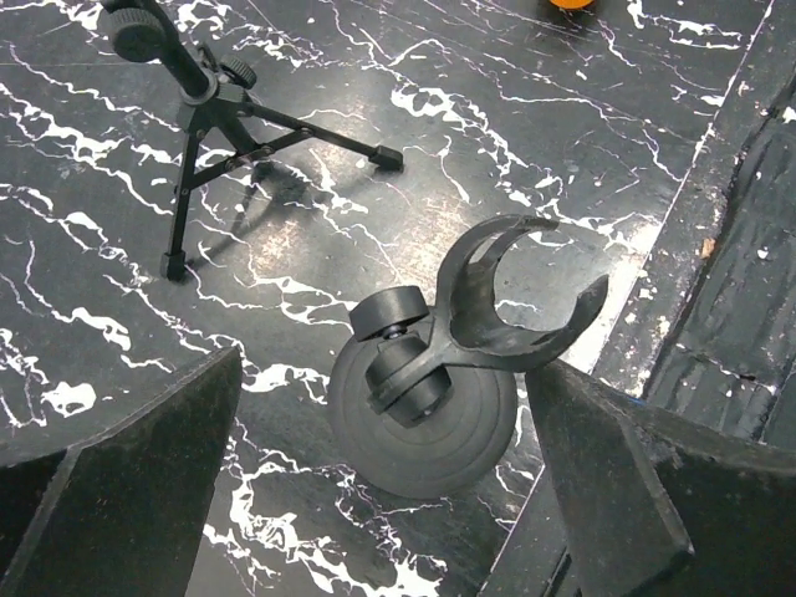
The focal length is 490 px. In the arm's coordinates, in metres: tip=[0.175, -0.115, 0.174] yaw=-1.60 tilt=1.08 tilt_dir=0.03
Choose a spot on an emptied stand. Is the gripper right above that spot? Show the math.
Emptied stand: at (214, 86)
Where the gripper would land: (412, 384)
Error right in the picture ≈ -0.102 m
Error up in the picture ≈ 0.154 m
Picture right, in the arm's axes = (cos(yaw), sin(yaw)) = (cos(-1.60), sin(-1.60)) = (-0.029, -1.000)
Picture up, in the arm's axes = (-sin(yaw), cos(yaw)) = (1.000, -0.029)
Move = error right · picture right + error up · picture up = -0.102 · (-0.029, -1.000) + 0.154 · (1.000, -0.029) = (0.157, 0.098) m
New position = tip + move = (0.175, -0.115) + (0.157, 0.098) = (0.332, -0.017) m
Length of the move = √(0.157² + 0.098²) = 0.185 m
Lined up (within 0.02 m)? 0.185 ≥ 0.02, so no
